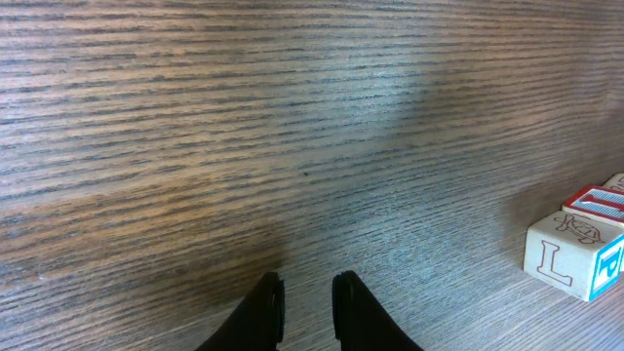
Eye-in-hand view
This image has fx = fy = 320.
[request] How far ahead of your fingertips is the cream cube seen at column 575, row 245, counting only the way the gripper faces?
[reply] Still 0.049 m.
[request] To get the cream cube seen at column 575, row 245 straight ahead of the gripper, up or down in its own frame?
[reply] The gripper should go down.
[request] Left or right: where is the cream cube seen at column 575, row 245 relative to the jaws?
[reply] Right!
